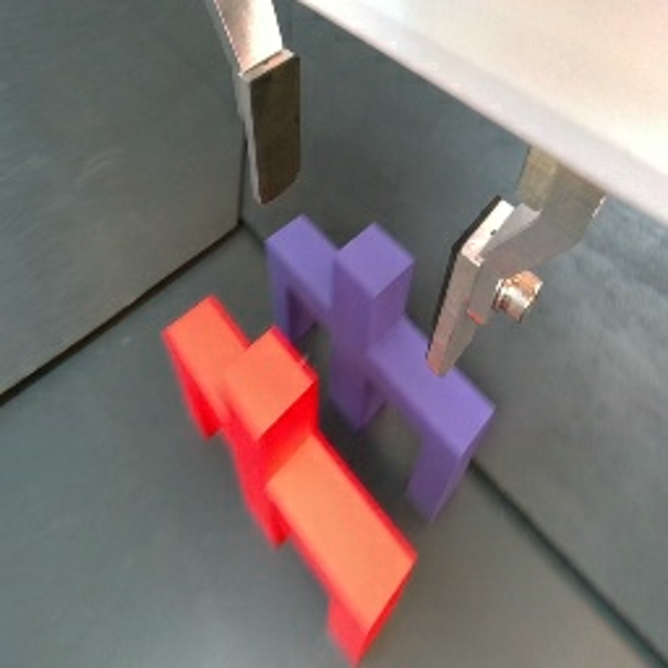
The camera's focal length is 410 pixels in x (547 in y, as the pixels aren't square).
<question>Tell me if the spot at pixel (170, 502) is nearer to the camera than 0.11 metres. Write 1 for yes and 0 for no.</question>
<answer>0</answer>
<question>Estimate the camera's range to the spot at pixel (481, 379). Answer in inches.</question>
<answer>about 10 inches</answer>
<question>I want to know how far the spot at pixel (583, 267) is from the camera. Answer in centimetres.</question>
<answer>about 24 centimetres</answer>
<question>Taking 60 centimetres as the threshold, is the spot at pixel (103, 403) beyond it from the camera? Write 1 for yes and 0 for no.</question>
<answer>0</answer>
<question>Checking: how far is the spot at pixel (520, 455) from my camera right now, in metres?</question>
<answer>about 0.25 metres</answer>
